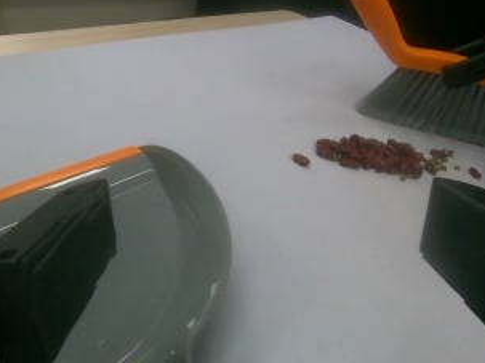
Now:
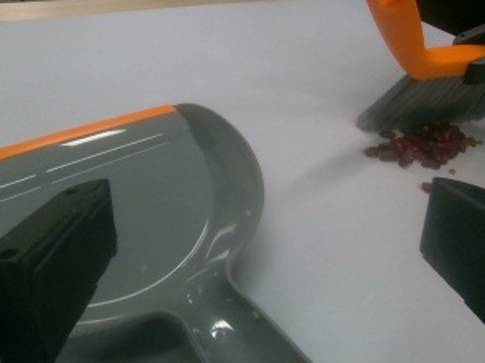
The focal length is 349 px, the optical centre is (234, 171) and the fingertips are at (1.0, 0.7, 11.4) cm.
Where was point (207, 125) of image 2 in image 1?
[172, 168]
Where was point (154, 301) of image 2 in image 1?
out of view
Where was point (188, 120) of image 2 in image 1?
[153, 163]
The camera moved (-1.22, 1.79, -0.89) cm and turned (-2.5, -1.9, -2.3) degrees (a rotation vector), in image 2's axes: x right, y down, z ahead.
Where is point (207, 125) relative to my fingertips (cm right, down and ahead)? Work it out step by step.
Match in image 1: (172, 168)
Lens distortion: small
Corrected for the turn = (172, 168) rotated by (2.5, 1.9, 2.3) degrees = (184, 151)
Disparity in y = 151 − 125 = 26 px
Pixels from centre = 151 − 171 = -20 px
Depth = (focal length × move down − pixels from centre × move ahead) ÷ disparity = (349 × 1.79 − (-20) × (-0.89)) ÷ 26 = (624.71 − 17.8) ÷ 26 = 606.91 ÷ 26 = 23.3 cm
Right of the camera = (x − centre x) × depth ÷ focal length = (207 − 234) × 23.3 ÷ 349 = -1.8 cm
Down from the camera = (y − centre y) × depth ÷ focal length = (125 − 171) × 23.3 ÷ 349 = -3.1 cm
Offset = (right, down, depth) − fingertips = (-1.8, -3.1, 23.3) − (1.0, 0.7, 11.4) = (-2.8, -3.8, 11.9) cm
Would closing now pinch that exact spot? no
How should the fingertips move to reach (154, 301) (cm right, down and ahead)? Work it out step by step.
Match in image 1: out of view, so can't triangulate
Depth by eye ≈ 15.9 cm
Right of the camera = (x − centre x) × depth ÷ focal length = (154 − 234) × 15.9 ÷ 349 = -3.6 cm
Down from the camera = (y − centre y) × depth ÷ focal length = (301 − 171) × 15.9 ÷ 349 = 5.9 cm
Offset = (right, down, depth) − fingertips = (-3.6, 5.9, 15.9) − (1.0, 0.7, 11.4) = (-4.6, 5.2, 4.5) cm
Would closing now pinch that exact spot? no
